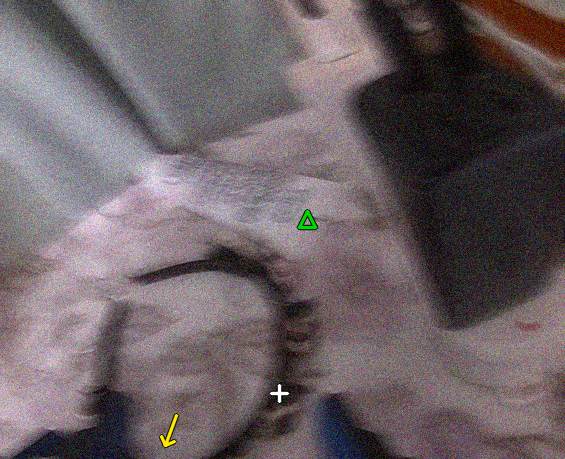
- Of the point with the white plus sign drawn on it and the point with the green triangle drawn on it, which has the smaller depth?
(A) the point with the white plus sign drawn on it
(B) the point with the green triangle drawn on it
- (A)
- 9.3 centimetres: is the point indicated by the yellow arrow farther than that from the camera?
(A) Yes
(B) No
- (A)
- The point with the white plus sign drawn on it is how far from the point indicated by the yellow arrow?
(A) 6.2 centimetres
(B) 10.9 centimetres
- (A)
